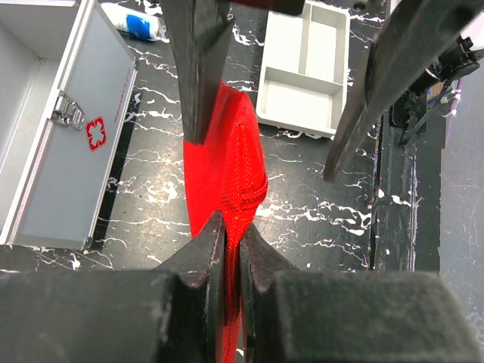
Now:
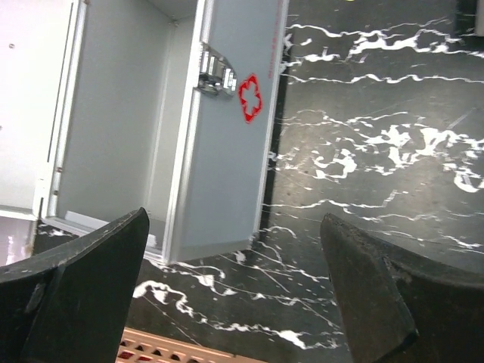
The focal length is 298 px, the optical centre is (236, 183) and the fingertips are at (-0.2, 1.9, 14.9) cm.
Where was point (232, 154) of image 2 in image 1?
[75, 171]
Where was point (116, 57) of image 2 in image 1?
out of view
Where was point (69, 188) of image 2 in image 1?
out of view
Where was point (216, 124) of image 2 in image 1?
[63, 147]
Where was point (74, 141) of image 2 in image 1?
out of view
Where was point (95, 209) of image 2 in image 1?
out of view
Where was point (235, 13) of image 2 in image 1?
[89, 74]
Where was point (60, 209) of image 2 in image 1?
out of view
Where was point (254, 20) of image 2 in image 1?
[105, 81]
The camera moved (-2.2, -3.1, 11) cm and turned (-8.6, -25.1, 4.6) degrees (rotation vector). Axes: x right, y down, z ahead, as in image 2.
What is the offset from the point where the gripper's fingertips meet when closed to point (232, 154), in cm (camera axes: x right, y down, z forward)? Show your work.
Same point in image 1: (75, 171)
Lens distortion: small
Without the rotation = (75, 171) rotated by (8.6, 25.1, -4.6) degrees = (216, 136)
Shift in y = 136 - 154 = -18 px
Pixels from centre = 136 - 183 = -47 px
Depth = (focal length · move down - pixels from centre · move ahead) / shift = (298 · (-3.1) - (-47) · 11) / (-18) = (-923.8 - (-517)) / (-18) = -406.8 / (-18) = 22.6 cm
Right of the camera = (x - centre x) · depth / focal length = (232 - 236) · 22.6 / 298 = -0.3 cm
Down from the camera = (y - centre y) · depth / focal length = (154 - 183) · 22.6 / 298 = -2.2 cm
From the fingertips = (right, down, depth) - fingertips = (-0.3, -2.2, 22.6) - (-0.2, 1.9, 14.9) = (-0.1, -4.1, 7.7) cm
Between the fingers? no
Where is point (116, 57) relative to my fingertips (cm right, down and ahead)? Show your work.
Same point in image 1: out of view, so can't triangulate
Estimated depth ≈ 30.2 cm
Right of the camera ≈ -12.4 cm
Down from the camera ≈ -13.0 cm
From the fingertips = (right, down, depth) - fingertips = (-12.4, -13.0, 30.2) - (-0.2, 1.9, 14.9) = (-12.2, -14.9, 15.3) cm
Between the fingers? no
